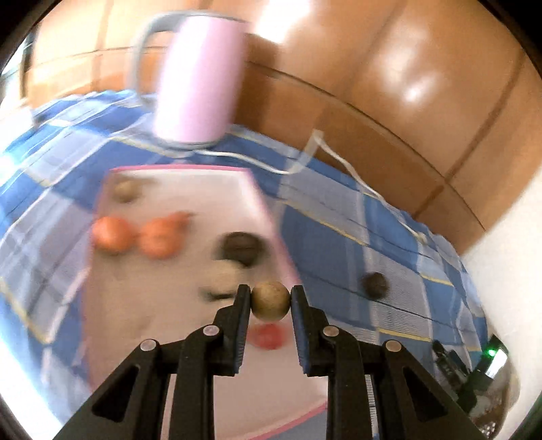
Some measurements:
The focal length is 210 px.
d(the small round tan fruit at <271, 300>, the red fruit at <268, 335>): 7 cm.
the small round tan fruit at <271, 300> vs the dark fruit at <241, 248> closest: The small round tan fruit.
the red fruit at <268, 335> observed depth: 16 cm.
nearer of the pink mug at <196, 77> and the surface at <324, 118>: The pink mug at <196, 77>.
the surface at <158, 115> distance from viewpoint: 26 cm.
